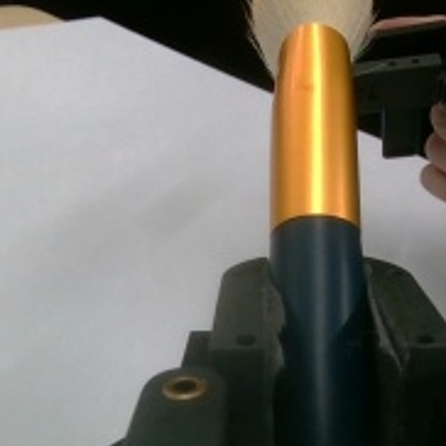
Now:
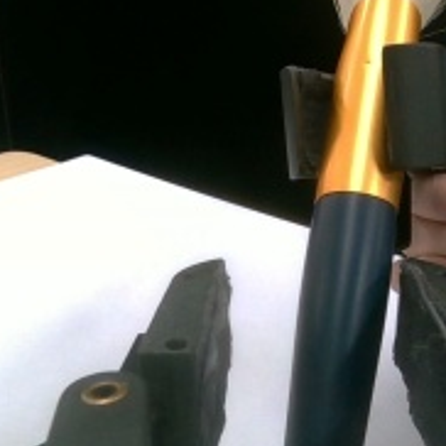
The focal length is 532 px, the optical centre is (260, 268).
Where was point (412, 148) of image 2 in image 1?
moved
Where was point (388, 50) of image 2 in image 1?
moved
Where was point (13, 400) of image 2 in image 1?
[25, 225]
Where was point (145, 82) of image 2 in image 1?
out of view
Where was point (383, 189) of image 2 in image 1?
moved
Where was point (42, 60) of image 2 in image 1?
out of view
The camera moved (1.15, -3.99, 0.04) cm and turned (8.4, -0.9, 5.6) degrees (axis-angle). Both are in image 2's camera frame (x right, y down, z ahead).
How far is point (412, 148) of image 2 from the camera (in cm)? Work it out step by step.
Match in image 1: it moved, so can't triangulate
Depth by eye: about 9.9 cm
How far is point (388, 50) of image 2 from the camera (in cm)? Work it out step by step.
Match in image 1: it moved, so can't triangulate
Depth by eye: about 9.8 cm
